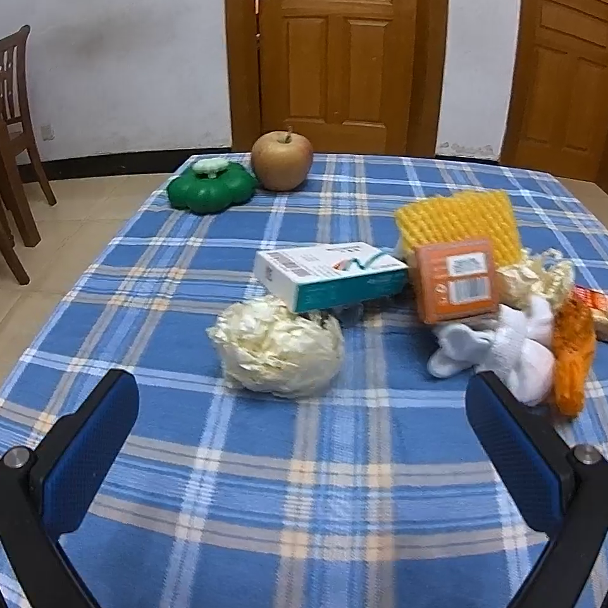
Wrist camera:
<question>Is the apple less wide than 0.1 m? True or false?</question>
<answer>true</answer>
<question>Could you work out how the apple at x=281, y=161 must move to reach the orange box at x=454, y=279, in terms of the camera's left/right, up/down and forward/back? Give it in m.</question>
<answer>right 0.105 m, down 0.115 m, back 0.200 m</answer>
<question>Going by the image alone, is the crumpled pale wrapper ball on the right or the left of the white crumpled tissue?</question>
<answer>left</answer>
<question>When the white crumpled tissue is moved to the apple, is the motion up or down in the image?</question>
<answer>up</answer>
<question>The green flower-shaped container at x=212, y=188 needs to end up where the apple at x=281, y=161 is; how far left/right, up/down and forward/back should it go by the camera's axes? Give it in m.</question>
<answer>right 0.070 m, up 0.031 m, forward 0.016 m</answer>
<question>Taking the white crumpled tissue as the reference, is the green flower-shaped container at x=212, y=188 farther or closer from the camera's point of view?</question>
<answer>farther</answer>
